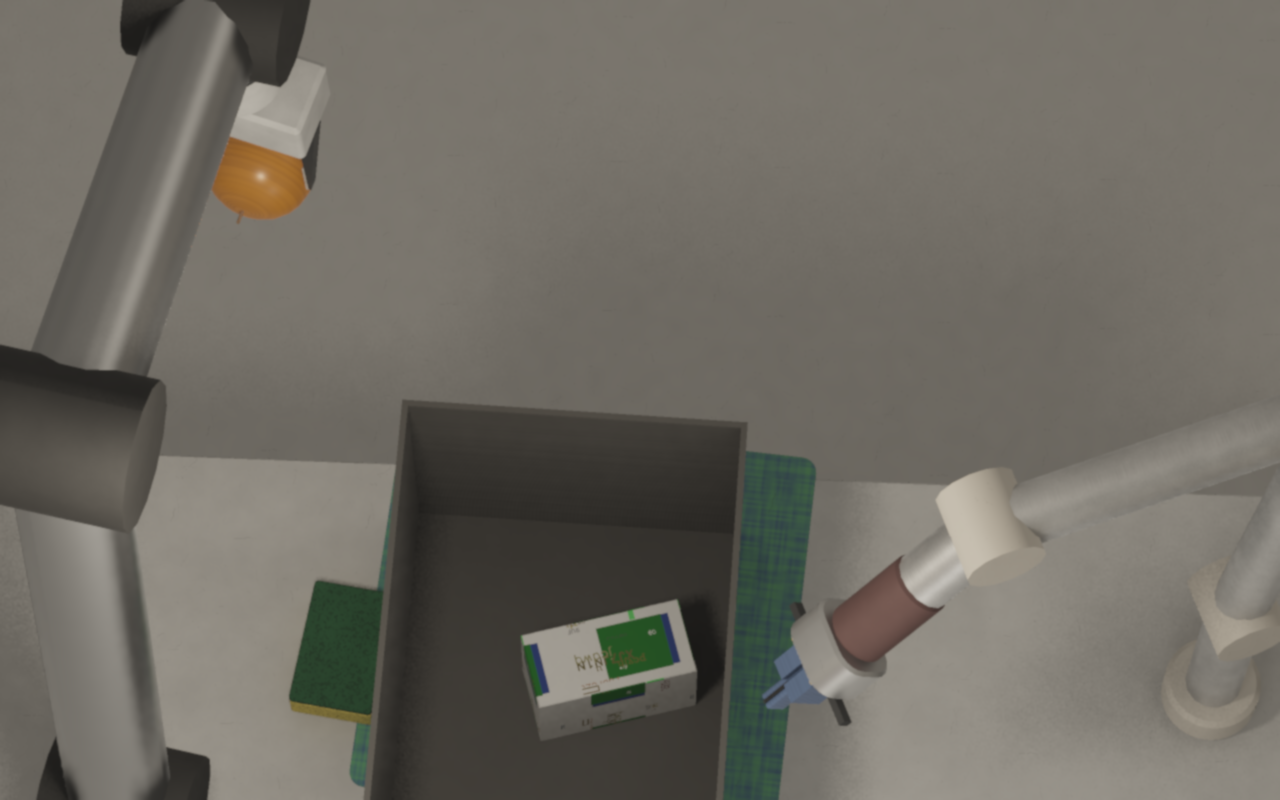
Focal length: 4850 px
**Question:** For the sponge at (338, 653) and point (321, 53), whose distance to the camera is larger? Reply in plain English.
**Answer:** For the sponge at (338, 653) versus point (321, 53), the deeper object is point (321, 53).

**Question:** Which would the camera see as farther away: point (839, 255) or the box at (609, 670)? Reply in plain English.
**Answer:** Given point (839, 255) and the box at (609, 670), the farther one from the lens is point (839, 255).

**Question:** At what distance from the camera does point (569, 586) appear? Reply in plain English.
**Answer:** Measured from the camera, point (569, 586) is 3.8 m away.

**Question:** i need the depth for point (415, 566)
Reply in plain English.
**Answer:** The distance from the camera to point (415, 566) is 3.8 m.

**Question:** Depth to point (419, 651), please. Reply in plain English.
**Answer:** The scene depth at point (419, 651) is 3.8 m.

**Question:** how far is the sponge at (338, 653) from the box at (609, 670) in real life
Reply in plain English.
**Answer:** A string stretched from the box at (609, 670) to the sponge at (338, 653) would measure 0.2 m.

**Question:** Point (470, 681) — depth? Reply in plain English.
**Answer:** Point (470, 681) appears at a camera distance of 3.8 m.

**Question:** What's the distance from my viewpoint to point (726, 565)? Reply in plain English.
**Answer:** Seen from the camera, point (726, 565) lies at a depth of 3.8 m.

